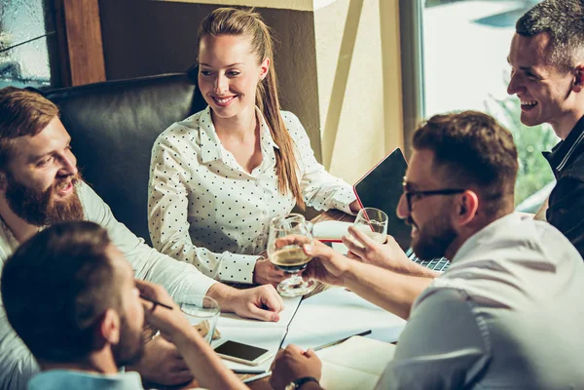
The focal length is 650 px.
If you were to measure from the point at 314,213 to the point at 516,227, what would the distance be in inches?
64.4

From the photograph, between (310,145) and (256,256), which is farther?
(310,145)

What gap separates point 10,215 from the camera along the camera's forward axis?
1.61m

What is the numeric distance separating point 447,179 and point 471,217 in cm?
8

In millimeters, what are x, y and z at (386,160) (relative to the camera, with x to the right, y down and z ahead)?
(297, -108, 2031)

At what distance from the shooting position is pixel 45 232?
1.00m

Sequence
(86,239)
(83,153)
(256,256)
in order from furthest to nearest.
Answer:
(83,153) → (256,256) → (86,239)

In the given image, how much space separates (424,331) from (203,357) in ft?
1.26

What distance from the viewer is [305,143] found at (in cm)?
237

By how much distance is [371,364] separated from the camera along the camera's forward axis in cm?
130

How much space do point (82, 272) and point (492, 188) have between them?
2.41 feet

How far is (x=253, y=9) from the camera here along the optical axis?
2.56 m

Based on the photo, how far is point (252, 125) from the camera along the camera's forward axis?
86.9 inches

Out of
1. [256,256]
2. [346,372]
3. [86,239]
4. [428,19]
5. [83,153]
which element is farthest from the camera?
[428,19]

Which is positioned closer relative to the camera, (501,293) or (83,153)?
(501,293)

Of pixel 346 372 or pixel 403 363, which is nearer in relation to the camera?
pixel 403 363

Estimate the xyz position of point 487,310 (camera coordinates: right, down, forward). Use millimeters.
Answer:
(306, 181, 1020)

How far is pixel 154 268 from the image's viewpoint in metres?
1.78

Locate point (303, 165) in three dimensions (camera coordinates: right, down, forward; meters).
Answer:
(0.04, -0.11, 2.35)

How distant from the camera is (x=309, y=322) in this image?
4.88 feet

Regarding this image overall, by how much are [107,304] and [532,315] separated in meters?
0.66

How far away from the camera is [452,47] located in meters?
2.80

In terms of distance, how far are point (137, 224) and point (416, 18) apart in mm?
1442
